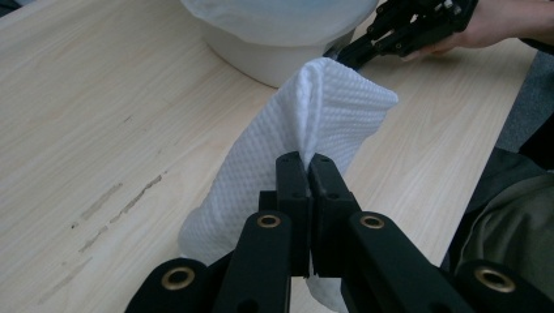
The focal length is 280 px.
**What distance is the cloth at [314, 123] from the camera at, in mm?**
117

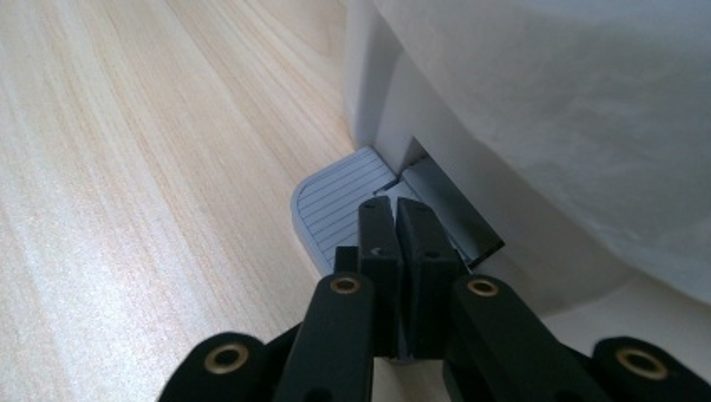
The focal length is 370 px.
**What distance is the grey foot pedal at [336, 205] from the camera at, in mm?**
117

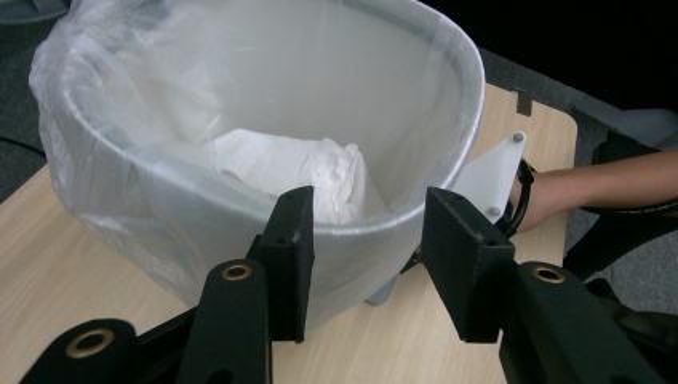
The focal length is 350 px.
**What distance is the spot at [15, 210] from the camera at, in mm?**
376

